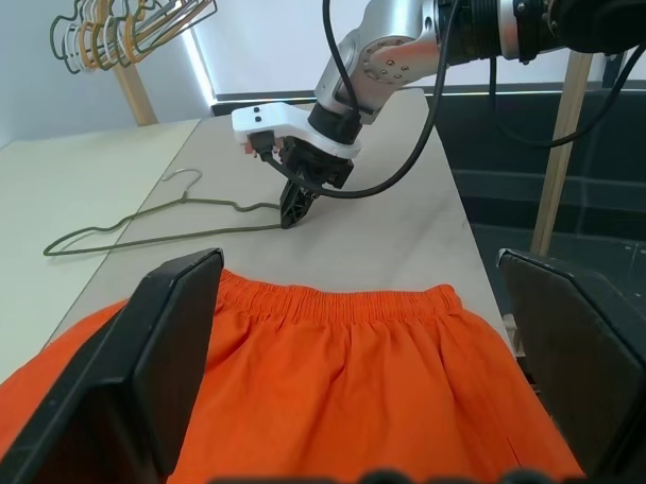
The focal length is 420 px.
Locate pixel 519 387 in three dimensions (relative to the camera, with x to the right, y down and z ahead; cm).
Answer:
(11.9, 8.9, 25.3)

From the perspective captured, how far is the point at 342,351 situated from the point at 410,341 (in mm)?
47

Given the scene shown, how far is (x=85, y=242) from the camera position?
50.5cm

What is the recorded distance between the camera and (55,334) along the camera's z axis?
1.266 ft

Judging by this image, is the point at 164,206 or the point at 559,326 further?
the point at 164,206

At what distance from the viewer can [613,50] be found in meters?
0.270

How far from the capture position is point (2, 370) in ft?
1.193

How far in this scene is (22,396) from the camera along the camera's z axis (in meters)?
0.309

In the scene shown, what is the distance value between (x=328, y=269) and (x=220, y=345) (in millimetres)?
125

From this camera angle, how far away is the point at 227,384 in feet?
0.931

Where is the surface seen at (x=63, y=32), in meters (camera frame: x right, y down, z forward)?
(-0.424, -0.343, 0.673)

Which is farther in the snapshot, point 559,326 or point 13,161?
point 13,161

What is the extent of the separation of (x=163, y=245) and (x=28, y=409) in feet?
0.678

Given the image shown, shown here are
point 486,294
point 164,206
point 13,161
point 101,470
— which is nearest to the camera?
point 101,470

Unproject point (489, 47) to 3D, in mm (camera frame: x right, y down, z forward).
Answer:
(122, -144, 307)

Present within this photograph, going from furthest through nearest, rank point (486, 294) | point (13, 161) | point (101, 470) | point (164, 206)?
1. point (13, 161)
2. point (164, 206)
3. point (486, 294)
4. point (101, 470)

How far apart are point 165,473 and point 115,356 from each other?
2.4cm

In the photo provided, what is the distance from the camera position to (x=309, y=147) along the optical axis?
15.68 inches

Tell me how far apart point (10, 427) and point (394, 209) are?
36.9 cm

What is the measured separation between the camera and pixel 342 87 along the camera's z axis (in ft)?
1.202

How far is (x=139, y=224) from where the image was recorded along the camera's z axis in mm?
511

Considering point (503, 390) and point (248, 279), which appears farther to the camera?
point (248, 279)

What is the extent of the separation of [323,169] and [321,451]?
0.260 m
